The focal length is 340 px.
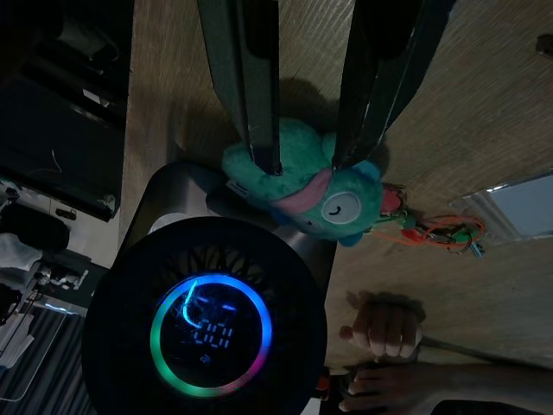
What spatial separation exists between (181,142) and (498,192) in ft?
0.641

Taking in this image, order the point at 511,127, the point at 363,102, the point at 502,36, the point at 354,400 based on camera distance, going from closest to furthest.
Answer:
the point at 363,102 → the point at 502,36 → the point at 511,127 → the point at 354,400

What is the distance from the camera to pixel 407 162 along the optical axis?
0.648 ft

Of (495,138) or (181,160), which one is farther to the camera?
(181,160)

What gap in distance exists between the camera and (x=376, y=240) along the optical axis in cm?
28.2

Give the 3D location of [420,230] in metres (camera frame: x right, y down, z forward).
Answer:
(0.102, 0.013, 0.252)

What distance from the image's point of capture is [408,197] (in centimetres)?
22.5

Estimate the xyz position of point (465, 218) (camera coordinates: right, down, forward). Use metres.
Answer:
(0.123, 0.004, 0.230)

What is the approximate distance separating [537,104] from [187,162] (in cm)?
20.0

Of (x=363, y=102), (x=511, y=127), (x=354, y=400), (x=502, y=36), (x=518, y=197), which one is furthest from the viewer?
(x=354, y=400)

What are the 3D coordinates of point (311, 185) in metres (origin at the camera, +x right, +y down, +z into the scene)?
(0.016, -0.014, 0.182)

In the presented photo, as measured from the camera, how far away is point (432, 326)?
44.3 cm

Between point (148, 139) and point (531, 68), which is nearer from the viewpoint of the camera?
point (531, 68)

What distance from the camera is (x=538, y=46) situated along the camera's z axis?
13.0cm

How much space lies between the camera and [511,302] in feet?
1.099

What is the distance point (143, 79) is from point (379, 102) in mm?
150

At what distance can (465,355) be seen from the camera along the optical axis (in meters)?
0.532

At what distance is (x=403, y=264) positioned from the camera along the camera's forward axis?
12.27 inches

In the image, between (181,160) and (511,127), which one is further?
(181,160)

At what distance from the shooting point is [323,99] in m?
0.176

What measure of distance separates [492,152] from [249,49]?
0.162 metres

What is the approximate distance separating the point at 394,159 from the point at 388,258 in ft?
0.440

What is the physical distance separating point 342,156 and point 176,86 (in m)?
0.118
